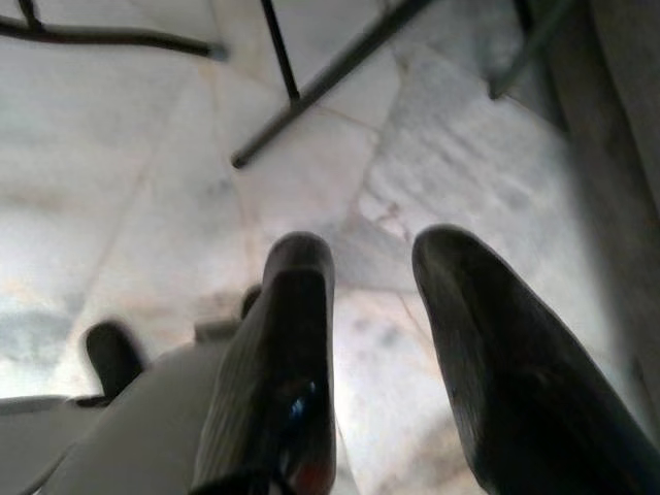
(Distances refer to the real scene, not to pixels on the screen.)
Q1. How far is the spot at pixel 162,199 to the spot at pixel 72,365?
A1. Approx. 26.1 cm.

Q2. How far off is the spot at pixel 220,134 from whoever took this picture?
A2. Approx. 60.9 cm.

Q3. what is distance of the spot at pixel 72,365 to the camera
A3. Approx. 57.8 cm.

Q4. hey which is further back, the spot at pixel 331,465 or the spot at pixel 297,156
A4. The spot at pixel 297,156.

